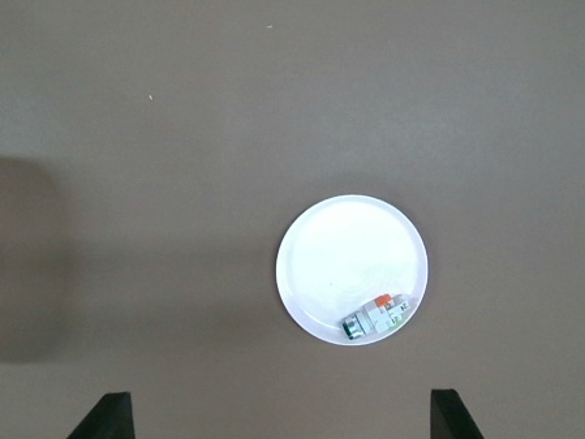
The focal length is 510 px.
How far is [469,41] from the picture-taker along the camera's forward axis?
603 mm

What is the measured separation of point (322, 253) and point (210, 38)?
0.967 ft

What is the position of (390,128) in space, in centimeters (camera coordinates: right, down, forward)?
(12.0, -11.2, 61.3)

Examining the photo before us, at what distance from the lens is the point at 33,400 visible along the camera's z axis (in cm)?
65.2

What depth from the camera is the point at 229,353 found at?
64.0cm

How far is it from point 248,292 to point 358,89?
0.937ft

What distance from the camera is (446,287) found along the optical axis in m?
0.625

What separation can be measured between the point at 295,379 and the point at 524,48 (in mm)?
500

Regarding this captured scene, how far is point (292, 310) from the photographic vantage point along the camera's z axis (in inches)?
24.31

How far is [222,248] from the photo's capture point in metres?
0.631

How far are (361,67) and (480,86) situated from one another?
148 mm

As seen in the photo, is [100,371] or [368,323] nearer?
[368,323]

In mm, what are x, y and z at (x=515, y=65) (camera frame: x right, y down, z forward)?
(273, -189, 603)

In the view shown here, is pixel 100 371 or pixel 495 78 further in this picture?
pixel 100 371

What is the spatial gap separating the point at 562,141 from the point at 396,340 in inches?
12.71

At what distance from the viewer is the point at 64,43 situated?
0.619m

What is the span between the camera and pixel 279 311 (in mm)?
635

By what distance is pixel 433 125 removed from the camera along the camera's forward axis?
24.06 inches

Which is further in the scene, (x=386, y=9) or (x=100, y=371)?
(x=100, y=371)

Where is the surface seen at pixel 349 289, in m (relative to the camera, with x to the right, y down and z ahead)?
(0.072, 0.088, 0.626)

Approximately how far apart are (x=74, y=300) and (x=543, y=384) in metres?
0.605
